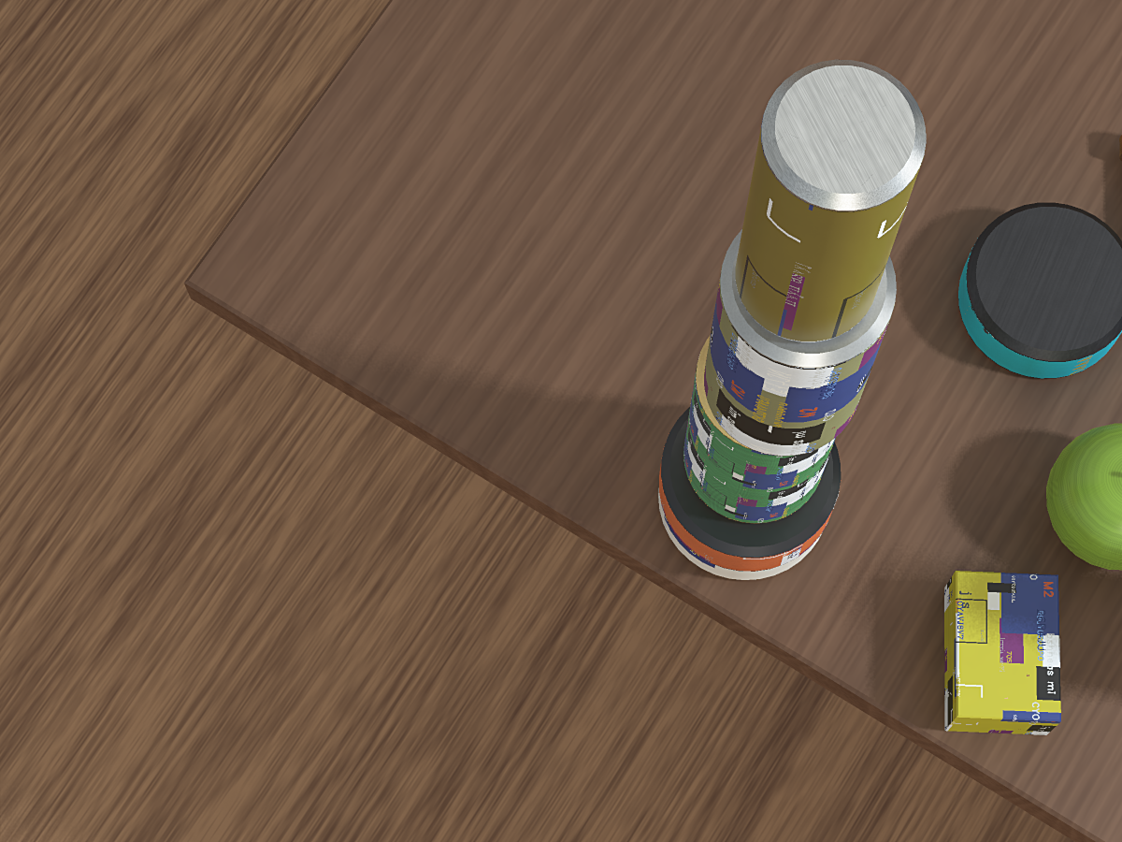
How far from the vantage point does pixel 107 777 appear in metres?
1.839

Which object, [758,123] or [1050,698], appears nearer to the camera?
[1050,698]

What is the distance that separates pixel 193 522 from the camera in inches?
74.82

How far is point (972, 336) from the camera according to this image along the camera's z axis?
3.971 ft

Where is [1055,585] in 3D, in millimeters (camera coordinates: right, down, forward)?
(236, 78, 1141)

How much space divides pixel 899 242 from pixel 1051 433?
0.126m

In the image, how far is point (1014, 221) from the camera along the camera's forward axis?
120.0cm

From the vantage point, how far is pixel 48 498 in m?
1.907

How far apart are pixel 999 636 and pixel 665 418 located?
200 mm

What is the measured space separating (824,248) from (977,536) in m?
0.428

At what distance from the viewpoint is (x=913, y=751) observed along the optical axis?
1.844 metres

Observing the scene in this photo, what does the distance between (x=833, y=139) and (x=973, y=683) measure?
435 mm

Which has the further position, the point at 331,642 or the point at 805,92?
the point at 331,642

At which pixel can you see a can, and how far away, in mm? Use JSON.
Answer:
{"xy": [1043, 290], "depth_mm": 1189}

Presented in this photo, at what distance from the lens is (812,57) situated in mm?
1267

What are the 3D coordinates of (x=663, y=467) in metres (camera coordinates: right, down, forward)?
(0.048, 0.022, 1.129)

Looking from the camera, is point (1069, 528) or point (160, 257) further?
point (160, 257)

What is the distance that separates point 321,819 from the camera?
1.829 metres
